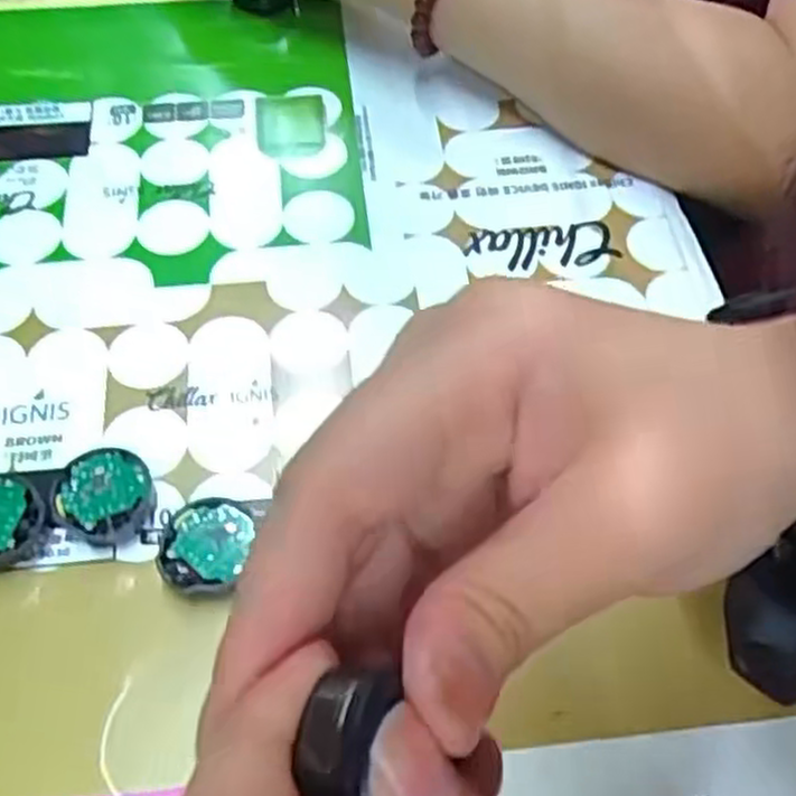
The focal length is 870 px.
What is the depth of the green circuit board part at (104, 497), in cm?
27.3
